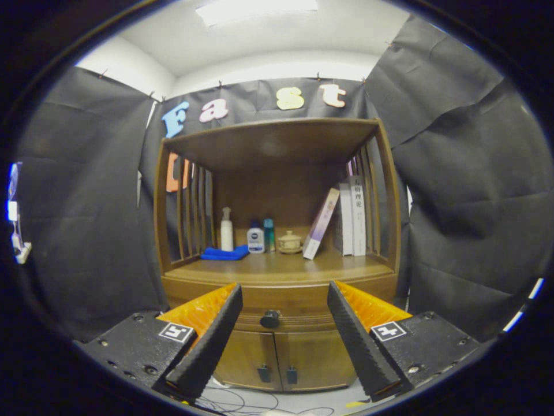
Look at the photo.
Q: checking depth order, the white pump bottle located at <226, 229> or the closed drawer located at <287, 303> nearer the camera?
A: the closed drawer
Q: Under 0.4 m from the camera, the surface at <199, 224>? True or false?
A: false
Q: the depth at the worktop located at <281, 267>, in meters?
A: 0.461 m
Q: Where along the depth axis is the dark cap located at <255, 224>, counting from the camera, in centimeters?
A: 66.4 cm
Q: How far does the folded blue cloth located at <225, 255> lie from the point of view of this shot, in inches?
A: 22.1 in
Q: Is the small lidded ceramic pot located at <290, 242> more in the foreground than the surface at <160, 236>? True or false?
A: false
